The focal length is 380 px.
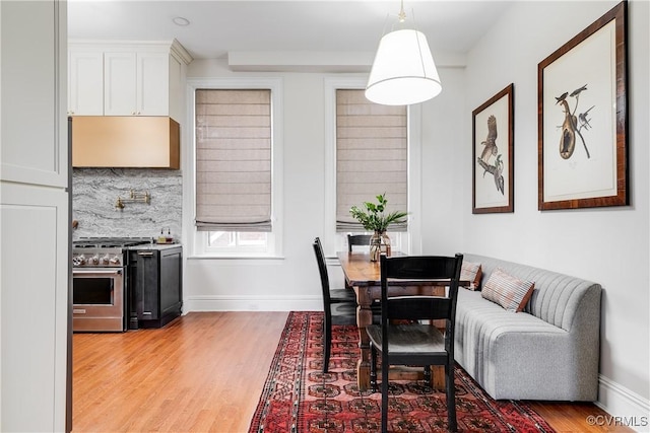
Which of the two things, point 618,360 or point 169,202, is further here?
point 169,202

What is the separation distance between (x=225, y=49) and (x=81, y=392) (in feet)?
11.7

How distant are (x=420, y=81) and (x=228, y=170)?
256cm

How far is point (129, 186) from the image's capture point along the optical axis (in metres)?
4.41

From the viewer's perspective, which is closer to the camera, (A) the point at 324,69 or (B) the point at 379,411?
(B) the point at 379,411

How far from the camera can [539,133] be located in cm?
287

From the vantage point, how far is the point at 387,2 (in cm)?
328

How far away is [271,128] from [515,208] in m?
2.77

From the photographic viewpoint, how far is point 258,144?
451cm

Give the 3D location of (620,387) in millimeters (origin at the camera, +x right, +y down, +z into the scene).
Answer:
(1616, 940, 2080)

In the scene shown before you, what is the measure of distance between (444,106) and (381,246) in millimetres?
2181

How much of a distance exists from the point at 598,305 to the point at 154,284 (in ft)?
12.1

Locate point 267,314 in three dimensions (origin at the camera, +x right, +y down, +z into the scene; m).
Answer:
(-0.66, 1.13, 4.36)

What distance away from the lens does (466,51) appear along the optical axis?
14.1 feet

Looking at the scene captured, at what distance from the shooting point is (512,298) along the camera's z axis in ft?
8.63

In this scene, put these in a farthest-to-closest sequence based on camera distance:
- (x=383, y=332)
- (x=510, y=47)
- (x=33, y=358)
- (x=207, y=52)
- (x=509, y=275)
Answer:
1. (x=207, y=52)
2. (x=510, y=47)
3. (x=509, y=275)
4. (x=383, y=332)
5. (x=33, y=358)

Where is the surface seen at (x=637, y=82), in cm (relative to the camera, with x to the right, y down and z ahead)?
(164, -70, 199)

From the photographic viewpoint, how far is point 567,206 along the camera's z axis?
253 cm

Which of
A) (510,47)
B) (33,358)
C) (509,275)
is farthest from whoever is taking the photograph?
(510,47)

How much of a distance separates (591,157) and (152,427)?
9.71 feet

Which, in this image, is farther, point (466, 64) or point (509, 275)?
point (466, 64)

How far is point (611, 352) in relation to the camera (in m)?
2.15

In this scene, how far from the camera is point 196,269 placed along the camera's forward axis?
4.53m
